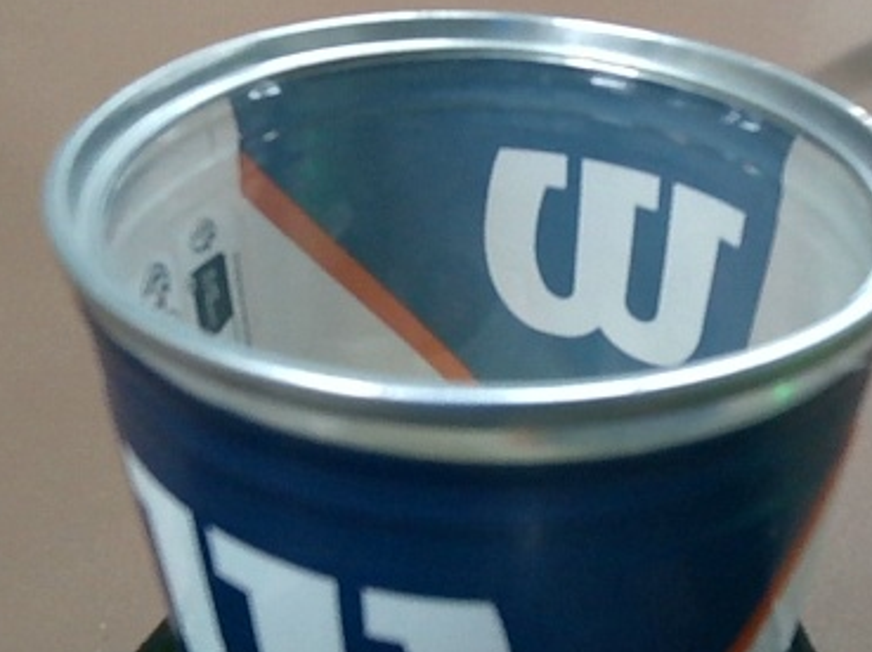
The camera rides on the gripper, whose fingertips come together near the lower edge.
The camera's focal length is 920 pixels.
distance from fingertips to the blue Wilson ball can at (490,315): 6.1 centimetres
